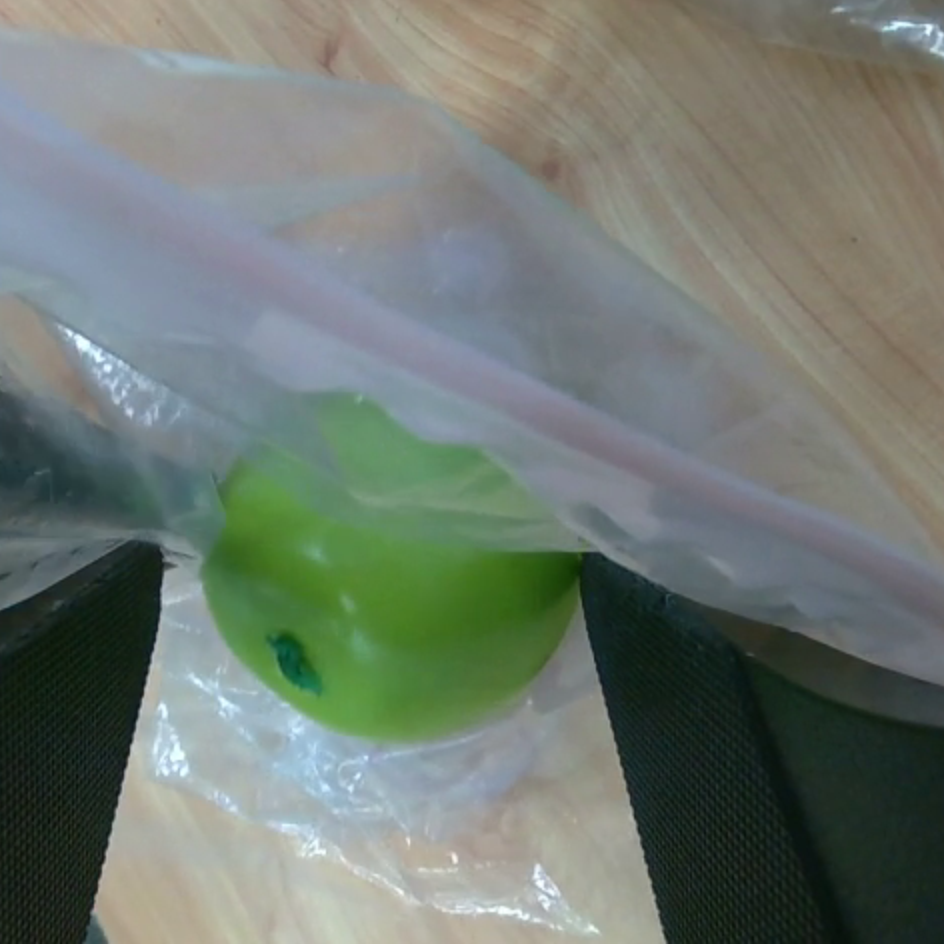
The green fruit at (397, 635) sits 1.5 cm from the gripper's fingertips.
